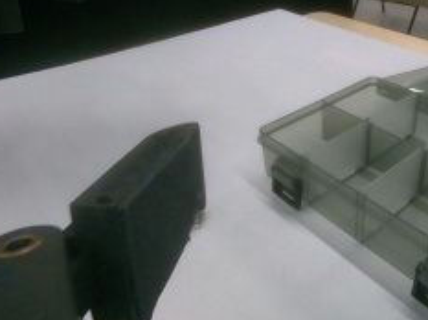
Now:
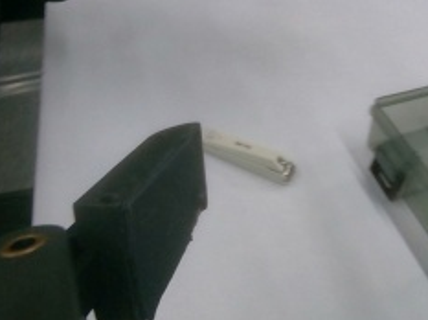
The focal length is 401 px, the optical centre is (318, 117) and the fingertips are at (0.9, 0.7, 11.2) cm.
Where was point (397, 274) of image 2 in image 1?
[320, 265]
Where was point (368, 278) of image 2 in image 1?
[295, 277]
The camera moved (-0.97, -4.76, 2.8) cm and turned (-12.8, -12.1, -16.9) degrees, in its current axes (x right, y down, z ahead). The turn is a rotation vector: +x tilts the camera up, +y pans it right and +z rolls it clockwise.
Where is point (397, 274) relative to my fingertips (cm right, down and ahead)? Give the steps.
Match in image 1: (320, 265)
Lens distortion: small
Corrected for the turn = (320, 265) rotated by (12.8, 12.1, 16.9) degrees = (374, 178)
Disparity in y = 178 − 274 = -96 px
Pixels from centre = 178 − 117 = 61 px
Depth = (focal length × move down − pixels from centre × move ahead) / disparity = (401 × (-4.76) − 61 × 2.8) / (-96) = (-1908.76 − 170.8) / (-96) = -2079.56 / (-96) = 21.7 cm
Right of the camera = (x − centre x) × depth / focal length = (397 − 318) × 21.7 / 401 = 4.3 cm
Down from the camera = (y − centre y) × depth / focal length = (274 − 117) × 21.7 / 401 = 8.5 cm
From the fingertips = (right, down, depth) − fingertips = (4.3, 8.5, 21.7) − (0.9, 0.7, 11.2) = (3.4, 7.8, 10.5) cm
Between the fingers? no
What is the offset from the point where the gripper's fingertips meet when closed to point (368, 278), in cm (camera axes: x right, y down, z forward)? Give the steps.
Match in image 1: (295, 277)
Lens distortion: small
Corrected for the turn = (295, 277) rotated by (12.8, 12.1, 16.9) degrees = (348, 181)
Disparity in y = 181 − 278 = -97 px
Pixels from centre = 181 − 117 = 64 px
Depth = (focal length × move down − pixels from centre × move ahead) / disparity = (401 × (-4.76) − 64 × 2.8) / (-97) = (-1908.76 − 179.2) / (-97) = -2087.96 / (-97) = 21.5 cm
Right of the camera = (x − centre x) × depth / focal length = (368 − 318) × 21.5 / 401 = 2.7 cm
Down from the camera = (y − centre y) × depth / focal length = (278 − 117) × 21.5 / 401 = 8.6 cm
From the fingertips = (right, down, depth) − fingertips = (2.7, 8.6, 21.5) − (0.9, 0.7, 11.2) = (1.8, 7.9, 10.3) cm
Between the fingers? no
